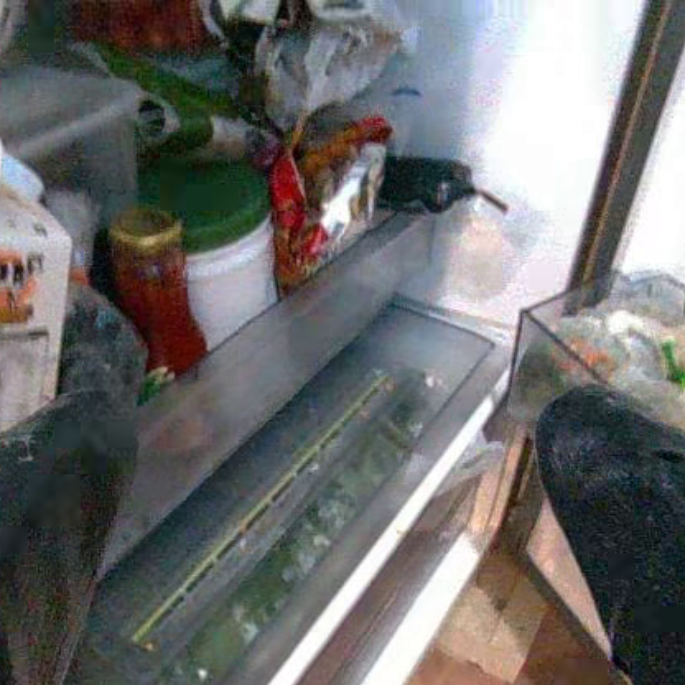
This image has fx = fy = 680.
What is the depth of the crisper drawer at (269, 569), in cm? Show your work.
Real size ≈ 13.1 cm
Opposite edges: (181, 504), (341, 623)
Apparent size = sqrt((341 - 181)^2 + (623 - 504)^2) = 199 px
Distance from the camera = focal length * real size / apparent size = 680 * 13.1 / 199 = 44.8 cm
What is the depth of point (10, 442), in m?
0.076
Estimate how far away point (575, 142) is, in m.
0.461
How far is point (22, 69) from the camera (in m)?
0.386
